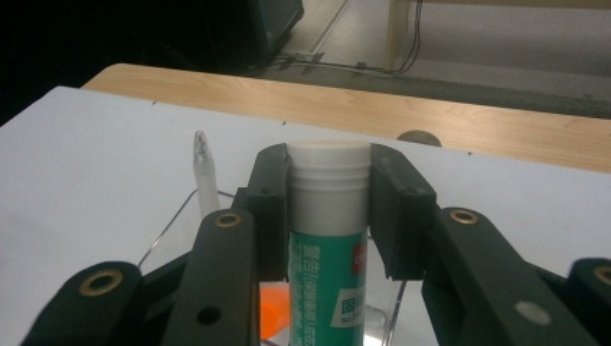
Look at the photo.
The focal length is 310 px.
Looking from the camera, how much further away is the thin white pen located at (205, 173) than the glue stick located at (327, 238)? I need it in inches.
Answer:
Approx. 3.0 inches
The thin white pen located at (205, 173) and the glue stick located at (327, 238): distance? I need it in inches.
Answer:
Approx. 3.9 inches
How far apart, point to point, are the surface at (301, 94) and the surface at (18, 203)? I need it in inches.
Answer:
Approx. 14.1 inches
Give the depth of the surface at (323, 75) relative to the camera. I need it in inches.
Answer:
Approx. 64.7 inches
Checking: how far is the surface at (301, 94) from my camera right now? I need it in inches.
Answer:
Approx. 17.4 inches
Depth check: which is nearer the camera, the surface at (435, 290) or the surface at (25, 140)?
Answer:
The surface at (435, 290)
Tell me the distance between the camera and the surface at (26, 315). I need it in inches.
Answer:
Approx. 10.2 inches
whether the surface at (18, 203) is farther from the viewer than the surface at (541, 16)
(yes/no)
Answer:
No
